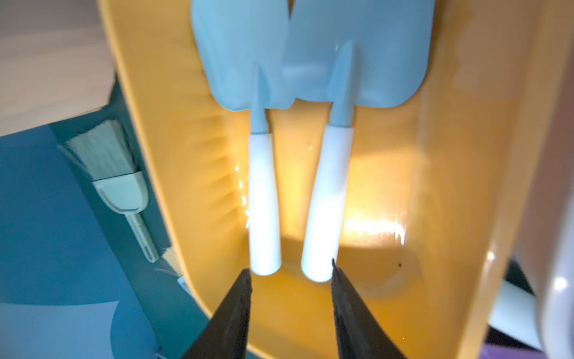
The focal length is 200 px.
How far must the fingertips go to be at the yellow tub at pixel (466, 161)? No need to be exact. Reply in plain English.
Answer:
Distance from the fingertips to the yellow tub at pixel (466, 161): 4in.
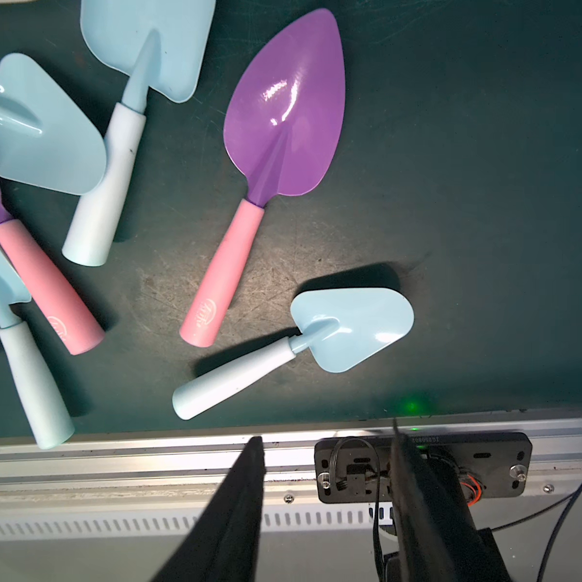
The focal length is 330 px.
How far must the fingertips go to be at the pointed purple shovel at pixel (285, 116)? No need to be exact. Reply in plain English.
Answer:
Distance from the fingertips to the pointed purple shovel at pixel (285, 116): 7in.
